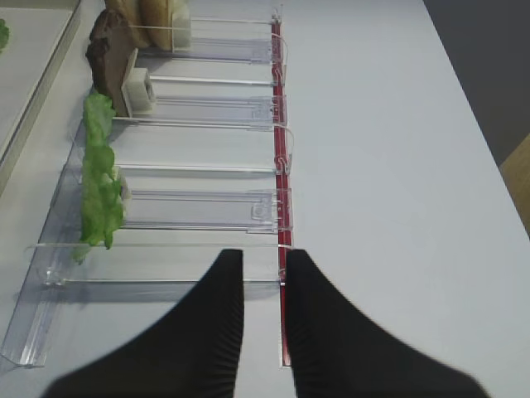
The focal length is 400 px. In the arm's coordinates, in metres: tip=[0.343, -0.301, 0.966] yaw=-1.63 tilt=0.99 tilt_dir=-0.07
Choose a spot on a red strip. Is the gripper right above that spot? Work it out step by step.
Red strip: at (280, 140)
Going straight down, the gripper lands at: (259, 377)
Gap right in the image ≈ 0.018 m
Gap up in the image ≈ 0.206 m
Image right, in the arm's axes = (cos(yaw), sin(yaw)) = (cos(-1.63), sin(-1.63)) = (-0.059, -0.998)
Image up, in the arm's axes = (-sin(yaw), cos(yaw)) = (0.998, -0.059)
Move = gap right × image right + gap up × image up = 0.018 × (-0.059, -0.998) + 0.206 × (0.998, -0.059) = (0.205, -0.030) m
Target = tip + move = (0.343, -0.301) + (0.205, -0.030) = (0.548, -0.331) m
Distance to move = √(0.205² + (-0.030)²) = 0.207 m
Lined up (within 0.02 m)? 0.207 ≥ 0.02, so no
